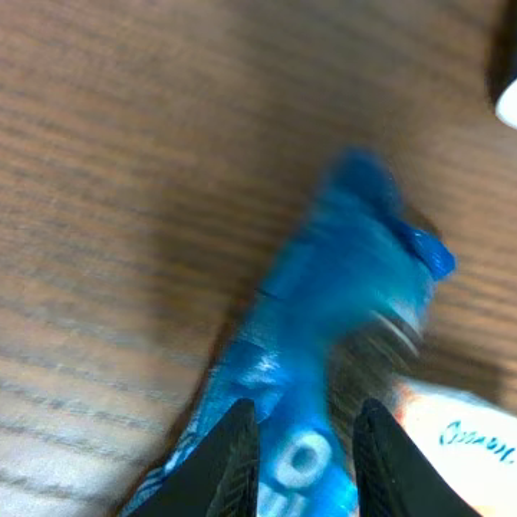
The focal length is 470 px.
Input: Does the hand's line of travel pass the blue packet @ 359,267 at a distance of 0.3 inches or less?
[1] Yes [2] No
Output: [2] No
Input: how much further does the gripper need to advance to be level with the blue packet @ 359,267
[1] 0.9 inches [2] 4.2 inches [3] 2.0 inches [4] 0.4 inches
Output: [3] 2.0 inches
